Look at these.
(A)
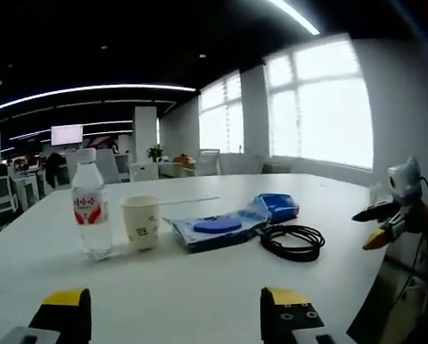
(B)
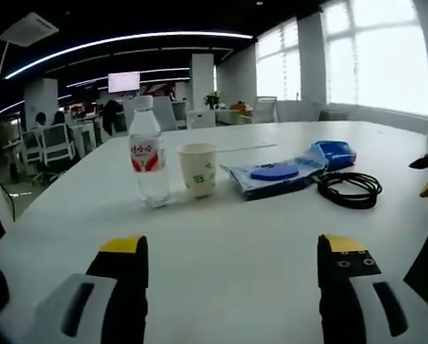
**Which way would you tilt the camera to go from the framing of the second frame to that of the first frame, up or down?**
Up.

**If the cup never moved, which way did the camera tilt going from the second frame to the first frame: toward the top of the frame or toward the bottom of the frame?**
Toward the top of the frame.

